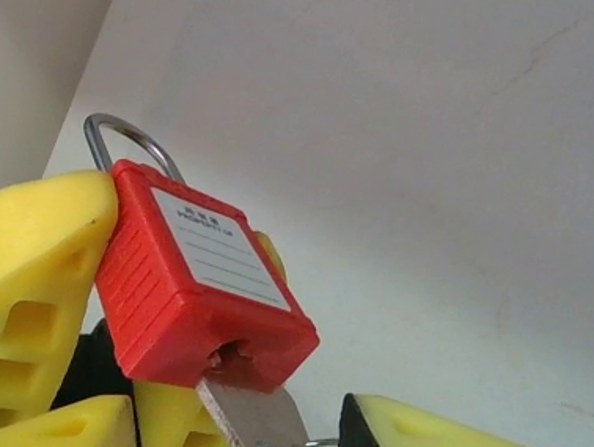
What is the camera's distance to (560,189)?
27.1 centimetres

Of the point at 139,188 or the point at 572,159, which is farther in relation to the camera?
the point at 572,159

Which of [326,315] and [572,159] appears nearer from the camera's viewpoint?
[572,159]

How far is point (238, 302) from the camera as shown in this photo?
112 millimetres

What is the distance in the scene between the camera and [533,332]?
0.263 metres

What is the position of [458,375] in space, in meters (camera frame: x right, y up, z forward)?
(0.070, -0.066, 0.280)

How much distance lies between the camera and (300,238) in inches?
14.65

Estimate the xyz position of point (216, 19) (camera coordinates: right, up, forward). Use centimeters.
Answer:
(-6.9, 17.3, 51.4)

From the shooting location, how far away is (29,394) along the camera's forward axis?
0.124m

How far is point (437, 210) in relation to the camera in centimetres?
31.0

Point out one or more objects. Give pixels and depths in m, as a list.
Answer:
- key (258, 422): 0.114 m

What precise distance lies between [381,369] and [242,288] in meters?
0.206

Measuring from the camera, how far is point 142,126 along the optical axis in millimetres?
557

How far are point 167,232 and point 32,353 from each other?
3.8 cm

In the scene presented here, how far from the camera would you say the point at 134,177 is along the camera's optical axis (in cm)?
12.6

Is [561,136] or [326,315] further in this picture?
[326,315]

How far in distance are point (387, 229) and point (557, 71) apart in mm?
108

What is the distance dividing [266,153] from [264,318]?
30.8 cm
